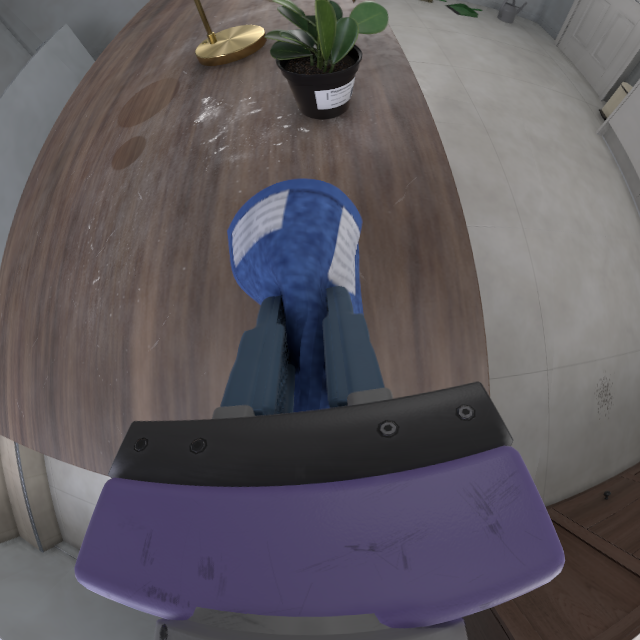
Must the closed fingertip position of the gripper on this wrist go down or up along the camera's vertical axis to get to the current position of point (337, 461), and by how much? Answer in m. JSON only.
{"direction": "down", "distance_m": 0.030}

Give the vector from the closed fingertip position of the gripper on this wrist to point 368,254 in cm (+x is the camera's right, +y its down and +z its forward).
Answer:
(5.2, -6.0, 12.6)

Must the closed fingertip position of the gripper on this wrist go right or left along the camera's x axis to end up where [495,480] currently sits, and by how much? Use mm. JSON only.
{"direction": "right", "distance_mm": 38}

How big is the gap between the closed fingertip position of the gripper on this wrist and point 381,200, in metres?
0.195

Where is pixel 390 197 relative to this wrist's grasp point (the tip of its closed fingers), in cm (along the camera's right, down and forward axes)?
(8.0, -12.6, 13.6)

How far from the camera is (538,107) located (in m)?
1.154

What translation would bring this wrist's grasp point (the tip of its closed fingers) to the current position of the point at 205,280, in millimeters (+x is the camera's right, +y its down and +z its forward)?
(-112, -38, 136)

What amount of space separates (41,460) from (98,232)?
1.674 meters

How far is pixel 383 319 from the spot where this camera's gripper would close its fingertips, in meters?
0.131

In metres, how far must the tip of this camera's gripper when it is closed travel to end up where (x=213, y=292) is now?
0.169

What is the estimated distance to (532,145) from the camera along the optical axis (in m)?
1.105

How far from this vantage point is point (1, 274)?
1.113ft

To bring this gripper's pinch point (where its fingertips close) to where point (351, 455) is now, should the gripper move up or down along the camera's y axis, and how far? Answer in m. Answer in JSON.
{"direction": "down", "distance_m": 0.029}

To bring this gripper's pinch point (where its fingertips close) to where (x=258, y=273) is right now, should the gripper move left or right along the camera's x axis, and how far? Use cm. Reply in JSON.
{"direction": "left", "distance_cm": 2.6}

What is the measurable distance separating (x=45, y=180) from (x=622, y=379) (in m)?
2.112

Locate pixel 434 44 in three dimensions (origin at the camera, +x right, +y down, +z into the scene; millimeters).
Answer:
(774, -1861, 1297)

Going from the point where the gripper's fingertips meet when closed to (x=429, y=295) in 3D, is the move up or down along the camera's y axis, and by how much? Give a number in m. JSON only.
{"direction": "up", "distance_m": 0.021}

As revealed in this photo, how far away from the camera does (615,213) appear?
1.005 m

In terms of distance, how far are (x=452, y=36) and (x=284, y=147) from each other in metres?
2.349

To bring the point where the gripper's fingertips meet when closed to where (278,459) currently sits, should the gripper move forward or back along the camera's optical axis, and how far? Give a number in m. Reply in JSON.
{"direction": "back", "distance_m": 0.097}
